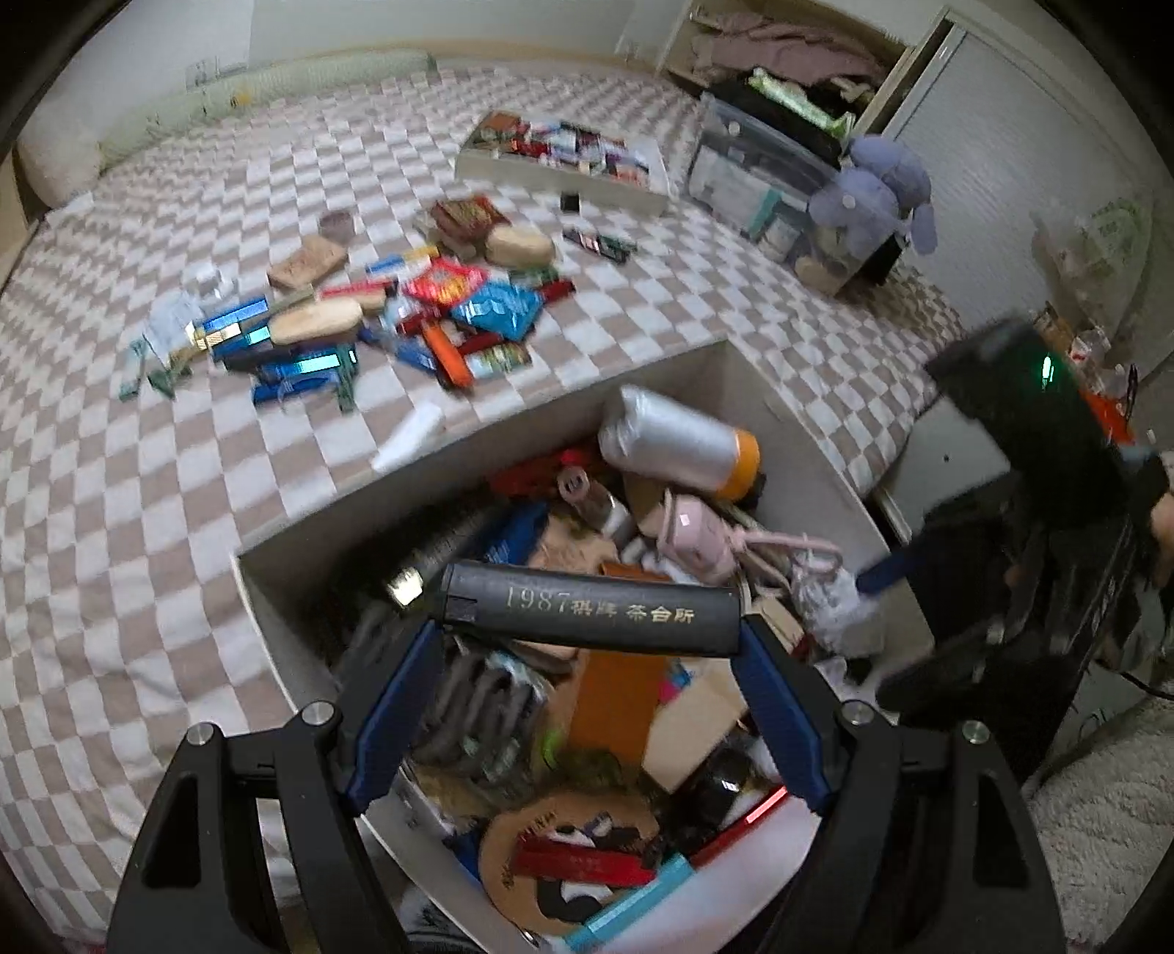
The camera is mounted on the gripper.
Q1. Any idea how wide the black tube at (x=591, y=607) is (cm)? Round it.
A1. 2 cm

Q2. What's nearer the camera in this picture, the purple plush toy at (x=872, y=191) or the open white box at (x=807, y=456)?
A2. The open white box

